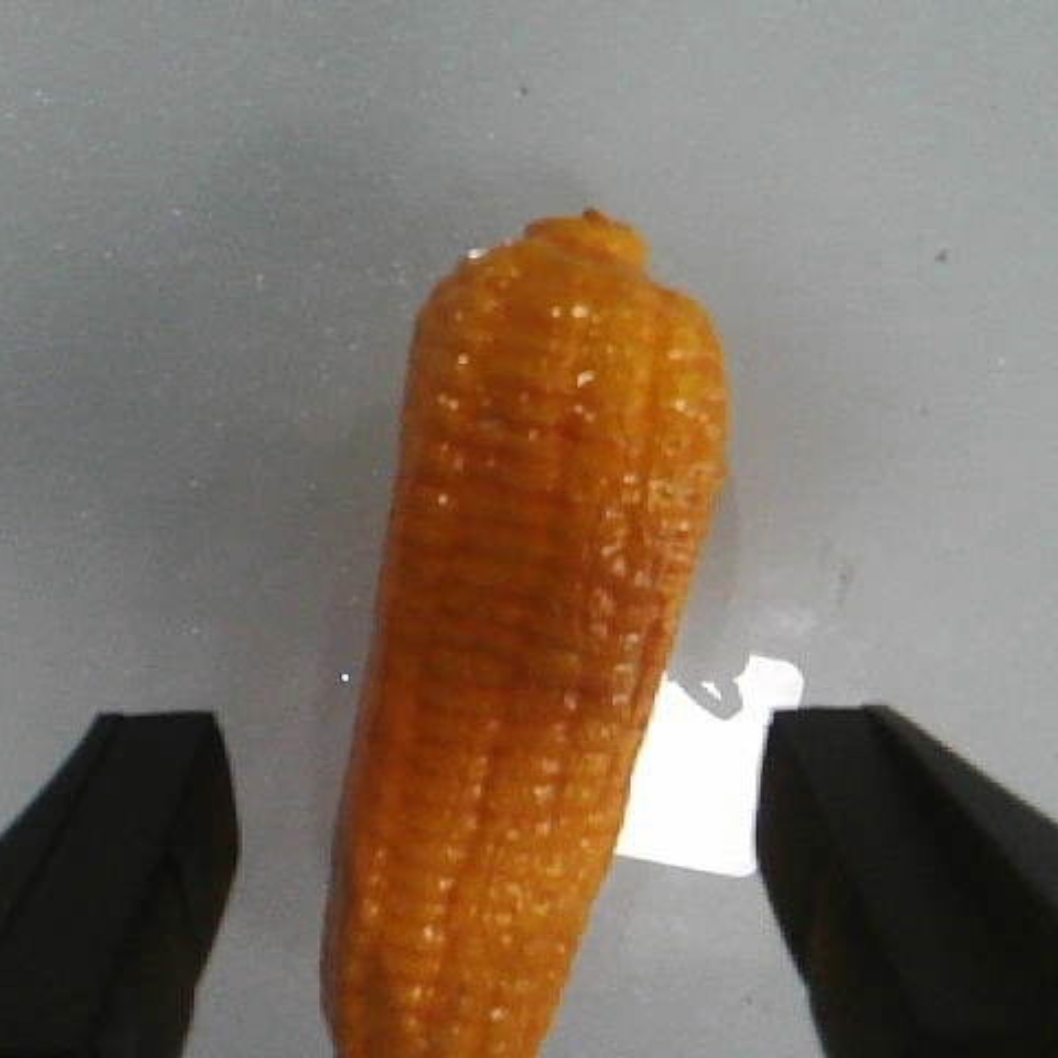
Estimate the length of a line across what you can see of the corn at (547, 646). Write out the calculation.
Real size ≈ 3.8 cm
Opposite edges: (378, 620), (664, 664)
Size in the image = √((664 − 378)² + (664 − 620)²) = 289 px
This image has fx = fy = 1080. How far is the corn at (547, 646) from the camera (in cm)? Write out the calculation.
Distance = focal length × real size / size in the image = 1080 × 3.8 / 289 = 14.2 cm
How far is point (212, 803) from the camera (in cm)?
10.4
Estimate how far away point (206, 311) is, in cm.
17.8
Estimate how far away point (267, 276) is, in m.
0.177
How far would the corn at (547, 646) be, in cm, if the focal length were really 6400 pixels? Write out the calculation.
Distance = focal length × real size / size in the image = 6400 × 3.8 / 289 = 84.2 cm
